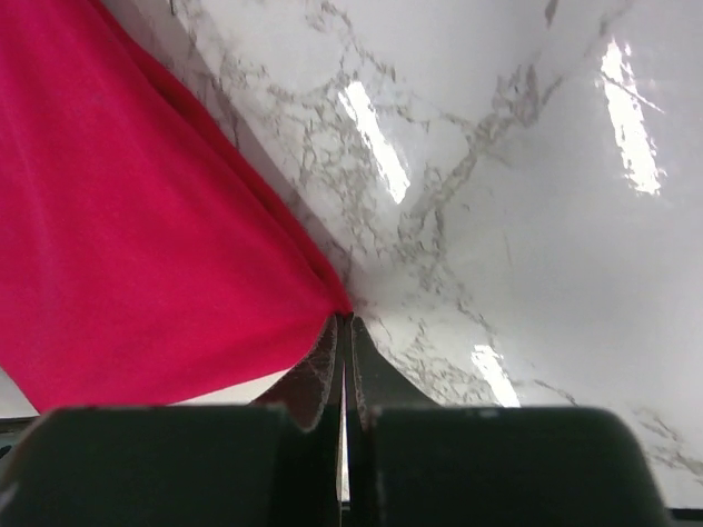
**Question:** Range to the spot at (657, 48)?
A: 93mm B: 43mm
**Answer:** A

**Question:** How far would I have to move to get from the spot at (231, 257) to the spot at (325, 70) in a straight line?
A: 45mm B: 71mm
**Answer:** B

**Question:** The spot at (667, 447) is it farther from camera than the spot at (597, 185)?
A: Yes B: No
**Answer:** A

